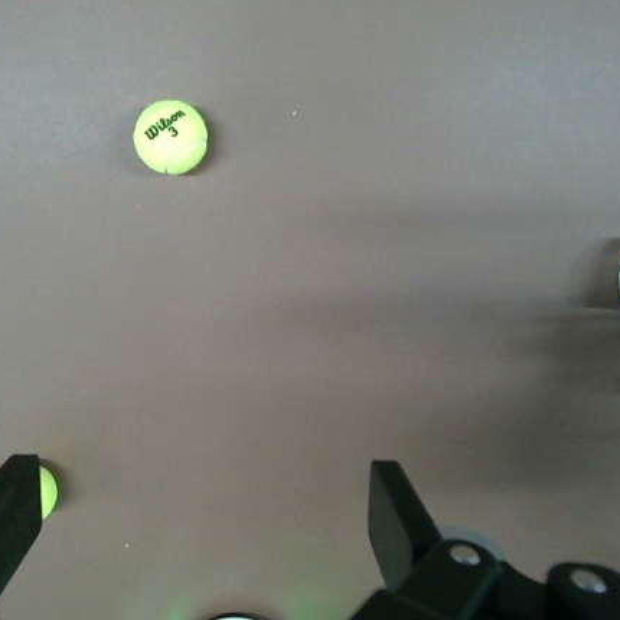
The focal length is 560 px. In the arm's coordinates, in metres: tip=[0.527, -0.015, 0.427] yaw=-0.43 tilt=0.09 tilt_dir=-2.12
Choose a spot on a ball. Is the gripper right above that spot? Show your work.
Ball: pixel (170, 130)
Going straight down, the gripper lands at: (235, 266)
Gap right in the picture: about -0.054 m
Gap up in the picture: about 0.134 m
Picture right, in the arm's axes = (cos(yaw), sin(yaw)) = (cos(-0.43), sin(-0.43)) = (0.909, -0.417)
Picture up, in the arm's axes = (-sin(yaw), cos(yaw)) = (0.417, 0.909)
Move = gap right * picture right + gap up * picture up = -0.054 * (0.909, -0.417) + 0.134 * (0.417, 0.909) = (0.007, 0.144) m
Goal = tip + move = (0.527, -0.015) + (0.007, 0.144) = (0.534, 0.129) m
Length of the move = sqrt(0.007^2 + 0.144^2) = 0.144 m
Lined up (within 0.02 m)? 0.144 >= 0.02, so no
